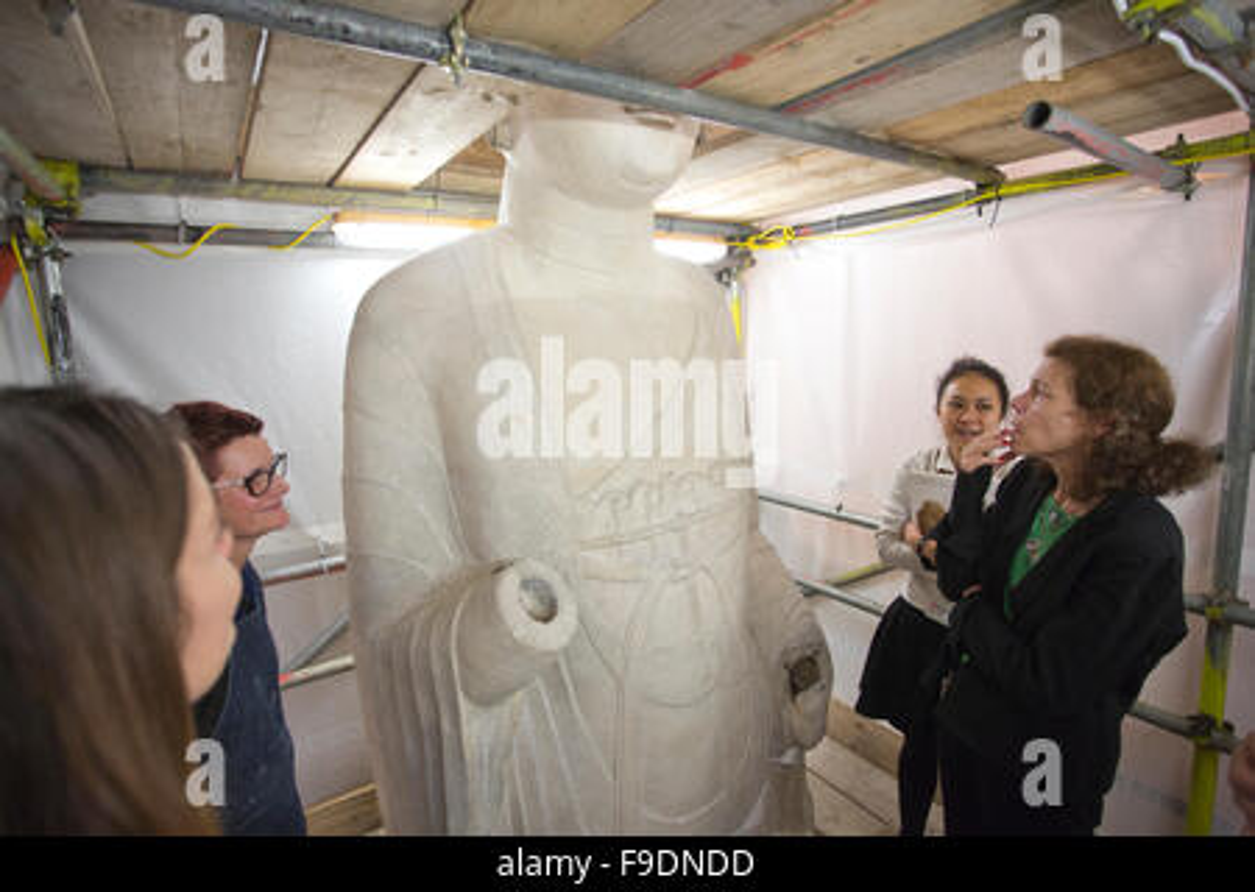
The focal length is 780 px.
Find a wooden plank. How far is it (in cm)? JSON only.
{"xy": [974, 135], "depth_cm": 218.6}
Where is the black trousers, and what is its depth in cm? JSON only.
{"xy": [1002, 798], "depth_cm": 198.6}
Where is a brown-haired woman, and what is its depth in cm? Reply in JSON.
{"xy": [1058, 589], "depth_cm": 185.7}
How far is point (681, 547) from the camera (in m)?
1.626
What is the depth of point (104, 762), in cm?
88.6
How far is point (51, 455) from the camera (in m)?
0.889
